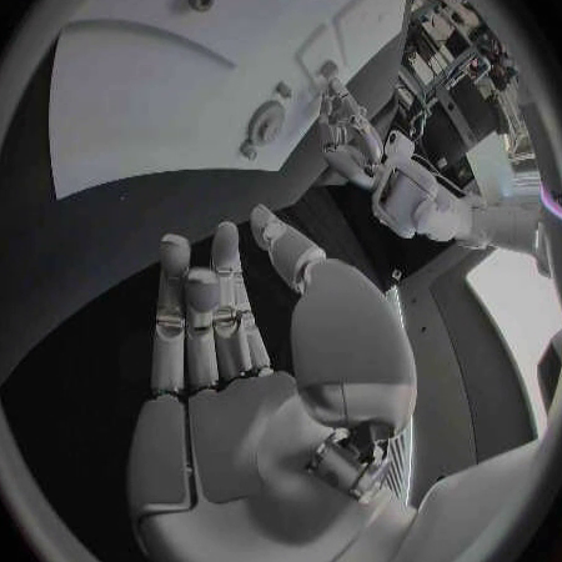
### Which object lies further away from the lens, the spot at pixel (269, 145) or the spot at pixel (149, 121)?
the spot at pixel (269, 145)

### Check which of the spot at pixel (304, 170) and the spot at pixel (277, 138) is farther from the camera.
the spot at pixel (304, 170)

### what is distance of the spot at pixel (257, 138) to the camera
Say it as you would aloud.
twenty centimetres

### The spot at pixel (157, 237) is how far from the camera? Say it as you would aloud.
twenty-two centimetres

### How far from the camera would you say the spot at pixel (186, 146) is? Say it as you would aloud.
fourteen centimetres

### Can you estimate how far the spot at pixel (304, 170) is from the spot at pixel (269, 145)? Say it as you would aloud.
thirty-two centimetres

